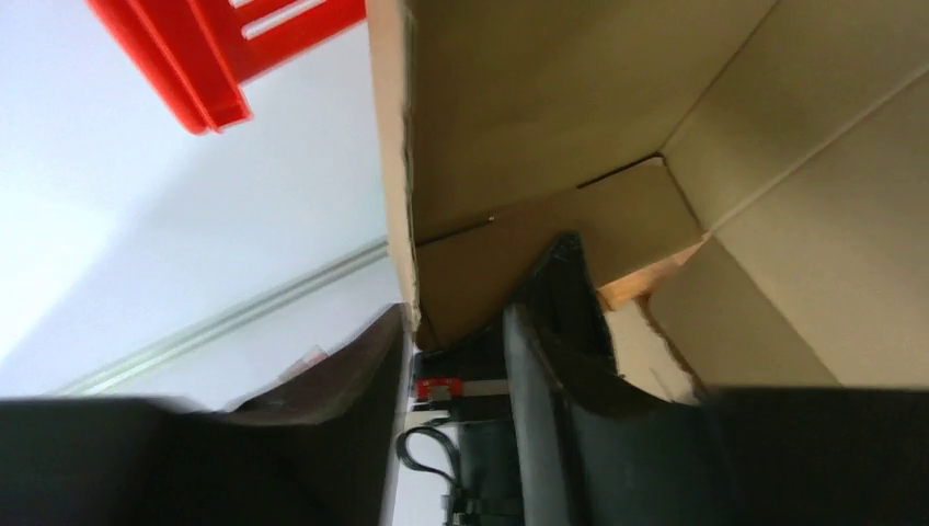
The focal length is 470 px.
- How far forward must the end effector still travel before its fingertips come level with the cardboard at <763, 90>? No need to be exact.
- Approximately 0.13 meters.
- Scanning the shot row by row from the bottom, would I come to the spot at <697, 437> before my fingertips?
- Yes.
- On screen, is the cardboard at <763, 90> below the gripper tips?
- No.
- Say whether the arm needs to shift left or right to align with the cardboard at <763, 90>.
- Confirmed: right.
